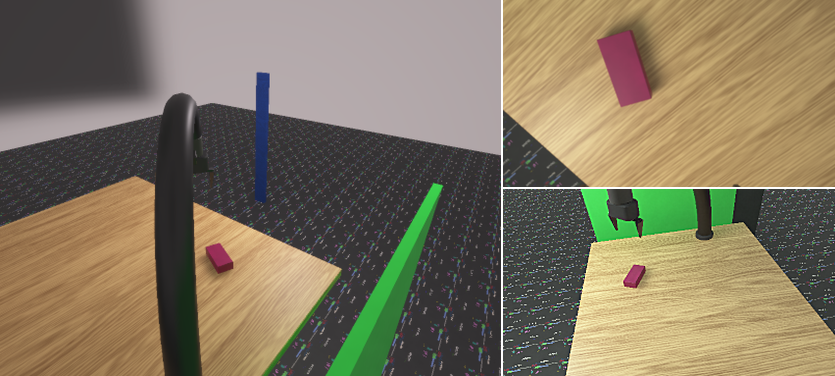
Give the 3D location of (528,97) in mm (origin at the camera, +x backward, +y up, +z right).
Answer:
(-391, -7, -243)

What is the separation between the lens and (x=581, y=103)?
0.396m

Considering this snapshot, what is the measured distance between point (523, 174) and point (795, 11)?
1.535 metres

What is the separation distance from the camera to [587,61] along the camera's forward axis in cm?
37.7

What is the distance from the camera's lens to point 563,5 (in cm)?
35.4

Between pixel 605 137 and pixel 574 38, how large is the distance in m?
0.180

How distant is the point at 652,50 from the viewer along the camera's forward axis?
1.229 feet

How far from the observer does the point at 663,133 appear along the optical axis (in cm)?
41.4

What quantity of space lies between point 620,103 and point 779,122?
0.286 metres

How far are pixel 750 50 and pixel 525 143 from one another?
4.371ft

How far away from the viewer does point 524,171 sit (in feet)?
4.273

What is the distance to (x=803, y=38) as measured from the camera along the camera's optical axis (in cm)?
37.5

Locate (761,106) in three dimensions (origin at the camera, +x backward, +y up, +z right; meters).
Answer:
(-0.404, -0.023, 0.164)

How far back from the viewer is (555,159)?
1.287m

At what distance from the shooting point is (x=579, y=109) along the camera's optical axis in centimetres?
39.8

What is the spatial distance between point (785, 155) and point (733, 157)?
9.9cm

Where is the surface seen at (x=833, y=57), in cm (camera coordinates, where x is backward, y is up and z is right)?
(-38.4, 6.0, 27.7)

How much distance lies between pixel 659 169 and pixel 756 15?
32.0 centimetres
